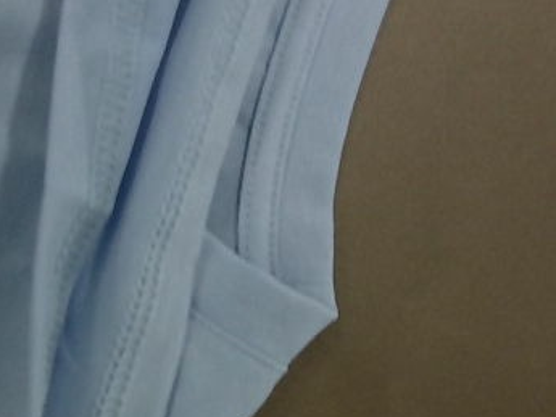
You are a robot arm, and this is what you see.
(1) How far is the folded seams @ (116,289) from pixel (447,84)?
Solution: 104 mm
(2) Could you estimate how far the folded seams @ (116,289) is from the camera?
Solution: 169 mm
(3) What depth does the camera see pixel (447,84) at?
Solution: 208 mm
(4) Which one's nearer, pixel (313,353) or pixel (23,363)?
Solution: pixel (23,363)
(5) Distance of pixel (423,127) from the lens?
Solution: 204 mm
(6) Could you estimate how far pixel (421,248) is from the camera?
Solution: 200 mm
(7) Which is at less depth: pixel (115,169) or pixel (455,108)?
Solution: pixel (115,169)
